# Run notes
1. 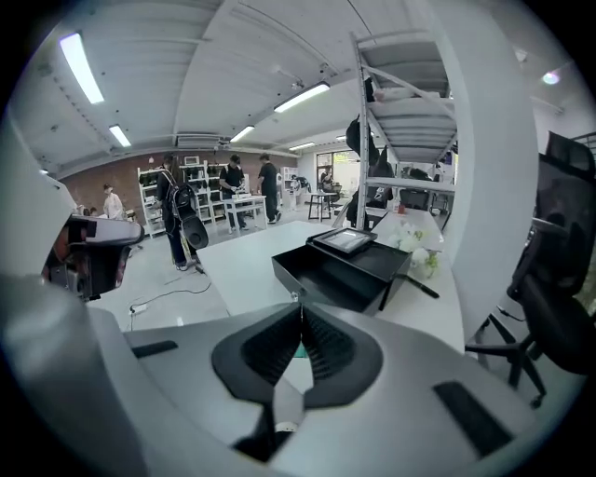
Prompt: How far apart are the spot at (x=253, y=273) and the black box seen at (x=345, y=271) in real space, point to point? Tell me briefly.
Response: approx 0.242 metres

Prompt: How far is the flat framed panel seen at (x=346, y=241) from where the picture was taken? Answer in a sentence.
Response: That's 0.349 metres.

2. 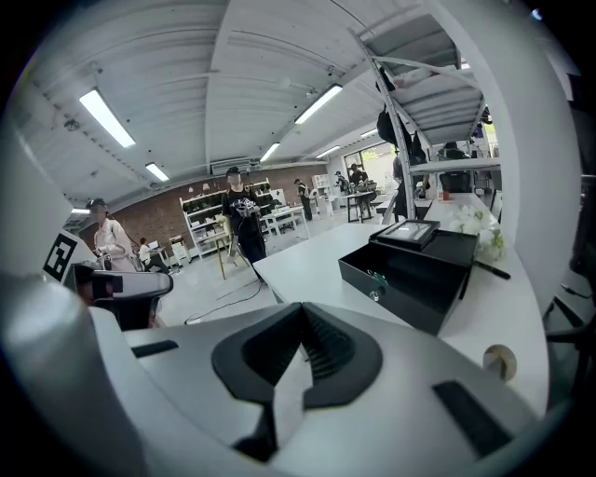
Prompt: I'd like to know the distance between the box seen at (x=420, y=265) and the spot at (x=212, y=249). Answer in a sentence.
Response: The distance is about 4.940 metres.

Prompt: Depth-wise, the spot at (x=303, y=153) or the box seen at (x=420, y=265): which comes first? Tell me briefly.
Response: The box seen at (x=420, y=265), by the look of it.

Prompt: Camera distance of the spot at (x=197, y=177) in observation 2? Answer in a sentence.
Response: That's 3.849 metres.

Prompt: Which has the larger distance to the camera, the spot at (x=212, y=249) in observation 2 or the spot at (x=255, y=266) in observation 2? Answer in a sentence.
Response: The spot at (x=212, y=249) in observation 2, it's more distant.

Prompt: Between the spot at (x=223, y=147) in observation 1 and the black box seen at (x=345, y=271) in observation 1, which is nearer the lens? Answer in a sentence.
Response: Pretty sure it's the black box seen at (x=345, y=271) in observation 1.

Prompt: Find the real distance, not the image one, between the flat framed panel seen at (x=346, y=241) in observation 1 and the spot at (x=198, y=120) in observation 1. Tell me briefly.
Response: ~4.409 metres

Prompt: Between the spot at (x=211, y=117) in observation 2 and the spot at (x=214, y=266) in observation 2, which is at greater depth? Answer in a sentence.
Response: The spot at (x=214, y=266) in observation 2 is deeper.

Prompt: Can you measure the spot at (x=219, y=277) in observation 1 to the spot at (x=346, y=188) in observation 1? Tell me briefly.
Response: Approximately 4.816 metres.

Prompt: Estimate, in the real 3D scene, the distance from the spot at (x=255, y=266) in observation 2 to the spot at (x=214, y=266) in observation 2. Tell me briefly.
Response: Close to 3.058 metres.

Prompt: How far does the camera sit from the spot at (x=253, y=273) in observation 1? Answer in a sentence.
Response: The camera is 0.370 metres from the spot at (x=253, y=273) in observation 1.

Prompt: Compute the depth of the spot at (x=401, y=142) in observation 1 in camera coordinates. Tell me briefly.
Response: About 0.998 metres from the camera.

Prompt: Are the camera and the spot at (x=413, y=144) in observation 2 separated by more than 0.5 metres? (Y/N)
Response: Y.

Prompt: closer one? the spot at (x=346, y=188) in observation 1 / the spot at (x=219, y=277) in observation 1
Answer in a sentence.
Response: The nearer one is the spot at (x=219, y=277) in observation 1.

